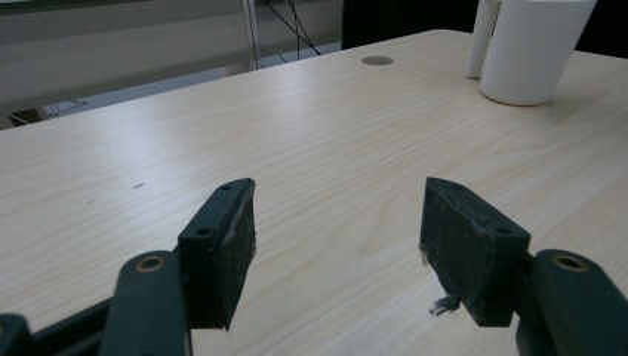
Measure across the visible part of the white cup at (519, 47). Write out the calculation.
Physical size ≈ 10.7 cm
Opposite edges: (471, 40), (570, 55)
Apparent size = √((570 − 471)² + (55 − 40)²) = 100 px
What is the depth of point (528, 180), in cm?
23.1
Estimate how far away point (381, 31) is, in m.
1.387
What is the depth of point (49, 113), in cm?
136.6
